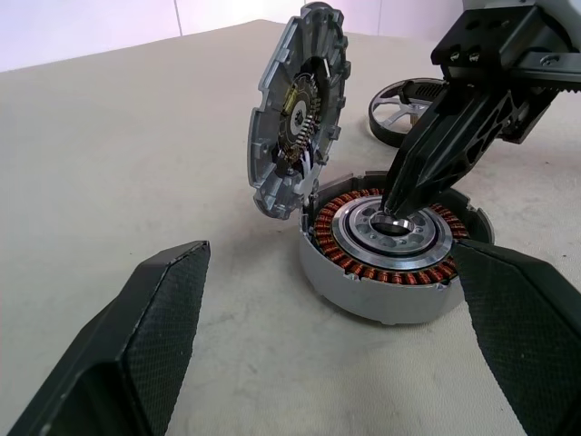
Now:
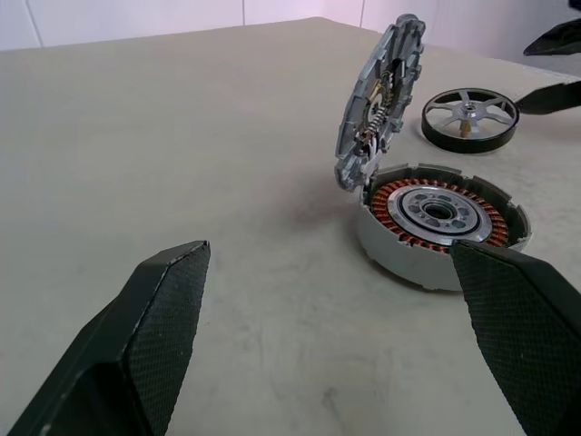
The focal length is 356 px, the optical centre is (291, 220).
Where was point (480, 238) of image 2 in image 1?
[442, 254]
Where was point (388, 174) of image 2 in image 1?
[332, 188]
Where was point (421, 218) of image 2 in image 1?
[372, 239]
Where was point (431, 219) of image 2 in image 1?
[385, 238]
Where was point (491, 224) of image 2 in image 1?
[451, 234]
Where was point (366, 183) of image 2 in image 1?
[305, 204]
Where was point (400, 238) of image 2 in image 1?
[347, 270]
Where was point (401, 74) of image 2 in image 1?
[326, 74]
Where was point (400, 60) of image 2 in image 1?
[320, 58]
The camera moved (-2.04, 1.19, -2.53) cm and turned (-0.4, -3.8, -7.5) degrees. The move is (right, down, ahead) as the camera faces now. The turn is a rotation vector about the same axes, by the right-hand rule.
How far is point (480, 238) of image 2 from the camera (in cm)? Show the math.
In image 1: (442, 254)
Lens distortion: small
Corrected for the turn = (442, 254) rotated by (0.4, 3.8, 7.5) degrees = (465, 274)
Shift in y = 274 - 238 = 36 px
Pixels from centre = 274 - 220 = 54 px
Depth = (focal length × move down - pixels from centre × move ahead) / shift = (356 × 1.19 - 54 × (-2.53)) / 36 = (423.64 - (-136.62)) / 36 = 560.26 / 36 = 15.6 cm
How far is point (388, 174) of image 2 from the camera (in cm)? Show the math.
In image 1: (332, 188)
Lens distortion: small
Corrected for the turn = (332, 188) rotated by (0.4, 3.8, 7.5) degrees = (360, 192)
Shift in x = 360 - 388 = -28 px
Pixels from centre = 360 - 291 = 69 px
Depth = (focal length × move right - pixels from centre × move ahead) / shift = (356 × (-2.04) - 69 × (-2.53)) / (-28) = (-726.24 - (-174.57)) / (-28) = -551.67 / (-28) = 19.7 cm
